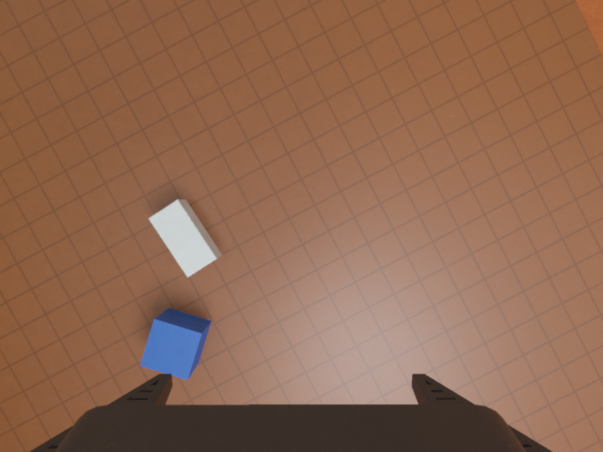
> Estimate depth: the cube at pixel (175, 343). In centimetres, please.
I'd say 43cm.
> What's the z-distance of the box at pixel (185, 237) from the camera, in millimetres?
Estimated at 439mm.
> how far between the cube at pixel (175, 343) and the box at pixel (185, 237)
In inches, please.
Roughly 4in.
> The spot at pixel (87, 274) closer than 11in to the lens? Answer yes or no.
No
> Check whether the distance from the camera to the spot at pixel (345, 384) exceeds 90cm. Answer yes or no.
No
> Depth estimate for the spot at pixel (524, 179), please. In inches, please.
Maybe 18in.
